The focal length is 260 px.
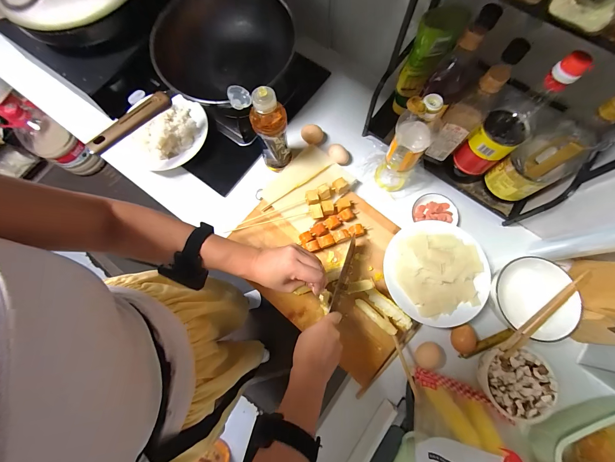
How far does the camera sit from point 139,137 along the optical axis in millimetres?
601

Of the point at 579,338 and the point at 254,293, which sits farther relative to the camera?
the point at 254,293

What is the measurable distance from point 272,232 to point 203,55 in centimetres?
45.2

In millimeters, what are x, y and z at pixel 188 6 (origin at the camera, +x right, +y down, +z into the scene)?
(-264, -498, 589)

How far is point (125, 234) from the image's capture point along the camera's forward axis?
338 millimetres

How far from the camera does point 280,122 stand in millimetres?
503

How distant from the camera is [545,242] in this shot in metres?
0.553

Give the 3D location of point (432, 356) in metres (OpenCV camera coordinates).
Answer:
(0.244, 0.245, 0.517)

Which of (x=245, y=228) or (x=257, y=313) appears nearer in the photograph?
(x=245, y=228)

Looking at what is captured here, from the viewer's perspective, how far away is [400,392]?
52.2 centimetres

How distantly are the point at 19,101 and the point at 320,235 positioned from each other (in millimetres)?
1465

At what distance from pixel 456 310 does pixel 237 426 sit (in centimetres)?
112.2

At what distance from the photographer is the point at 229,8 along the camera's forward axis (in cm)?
60.4

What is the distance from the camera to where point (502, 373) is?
1.527ft

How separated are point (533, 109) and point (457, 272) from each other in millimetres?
317

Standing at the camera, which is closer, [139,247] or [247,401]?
[139,247]

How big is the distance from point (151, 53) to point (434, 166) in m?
0.670

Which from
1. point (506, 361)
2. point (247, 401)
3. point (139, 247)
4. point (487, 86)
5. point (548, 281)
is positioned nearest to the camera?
point (139, 247)

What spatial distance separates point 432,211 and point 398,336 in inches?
11.09

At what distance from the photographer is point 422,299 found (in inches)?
20.31

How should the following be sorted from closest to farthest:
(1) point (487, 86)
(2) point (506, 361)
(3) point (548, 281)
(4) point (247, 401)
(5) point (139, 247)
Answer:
(5) point (139, 247) → (1) point (487, 86) → (2) point (506, 361) → (3) point (548, 281) → (4) point (247, 401)

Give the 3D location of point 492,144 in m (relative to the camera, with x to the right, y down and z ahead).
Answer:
(0.344, -0.160, 0.493)

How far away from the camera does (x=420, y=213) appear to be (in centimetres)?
60.4
